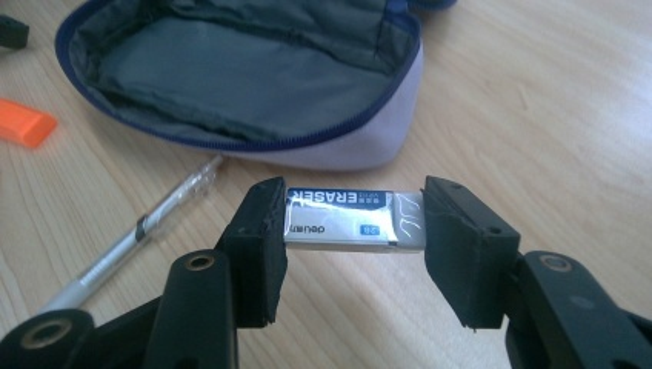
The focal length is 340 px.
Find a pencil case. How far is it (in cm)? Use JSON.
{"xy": [269, 80], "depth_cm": 22.3}
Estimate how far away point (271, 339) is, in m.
0.158
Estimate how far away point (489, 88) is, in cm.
22.5
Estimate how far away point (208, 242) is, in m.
0.181
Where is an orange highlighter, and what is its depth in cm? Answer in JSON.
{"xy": [28, 125], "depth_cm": 20.9}
